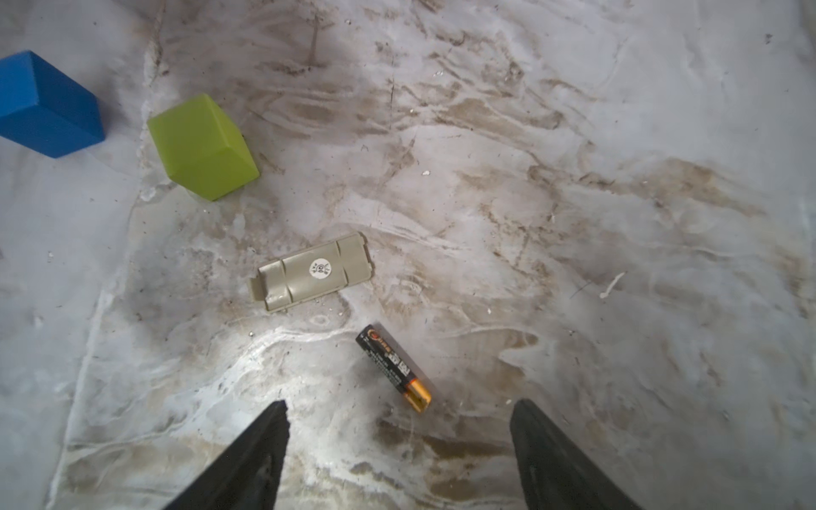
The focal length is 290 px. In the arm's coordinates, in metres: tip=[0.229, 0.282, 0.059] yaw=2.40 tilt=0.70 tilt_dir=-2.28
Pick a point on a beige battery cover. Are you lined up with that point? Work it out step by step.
Beige battery cover: at (313, 271)
Where the gripper would land if it went straight down: (399, 390)
Error right in the image ≈ -0.044 m
Error up in the image ≈ 0.052 m
Image right, in the arm's axes = (cos(yaw), sin(yaw)) = (cos(2.40), sin(2.40)) = (-0.737, 0.675)
Image up, in the arm's axes = (-sin(yaw), cos(yaw)) = (-0.675, -0.737)
Move = error right × image right + error up × image up = -0.044 × (-0.737, 0.675) + 0.052 × (-0.675, -0.737) = (-0.003, -0.068) m
Goal = tip + move = (0.229, 0.282) + (-0.003, -0.068) = (0.226, 0.214) m
Length of the move = √((-0.003)² + (-0.068)²) = 0.068 m
Lined up (within 0.02 m)? 0.068 ≥ 0.02, so no
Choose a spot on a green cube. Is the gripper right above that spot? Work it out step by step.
Green cube: at (203, 148)
Where the gripper would land if it went straight down: (399, 390)
Error right in the image ≈ -0.088 m
Error up in the image ≈ 0.099 m
Image right, in the arm's axes = (cos(yaw), sin(yaw)) = (cos(2.40), sin(2.40)) = (-0.737, 0.675)
Image up, in the arm's axes = (-sin(yaw), cos(yaw)) = (-0.675, -0.737)
Move = error right × image right + error up × image up = -0.088 × (-0.737, 0.675) + 0.099 × (-0.675, -0.737) = (-0.002, -0.132) m
Goal = tip + move = (0.229, 0.282) + (-0.002, -0.132) = (0.227, 0.150) m
Length of the move = √((-0.002)² + (-0.132)²) = 0.132 m
Lined up (within 0.02 m)? 0.132 ≥ 0.02, so no
